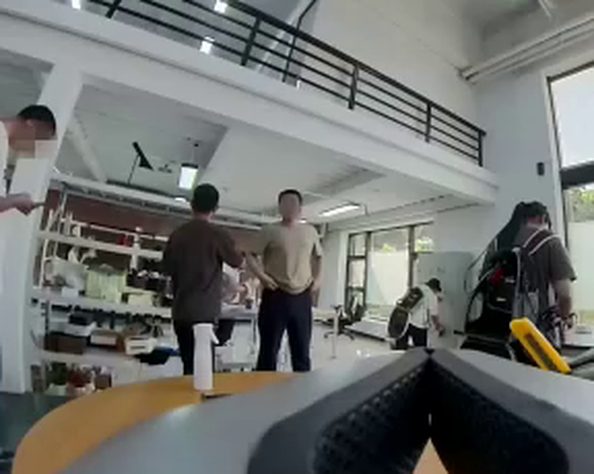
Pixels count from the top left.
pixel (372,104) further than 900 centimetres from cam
nope
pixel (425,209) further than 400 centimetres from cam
yep
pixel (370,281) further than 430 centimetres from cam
yep
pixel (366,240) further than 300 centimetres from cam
yep
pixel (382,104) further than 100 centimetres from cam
yep
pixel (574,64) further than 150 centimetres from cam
yep
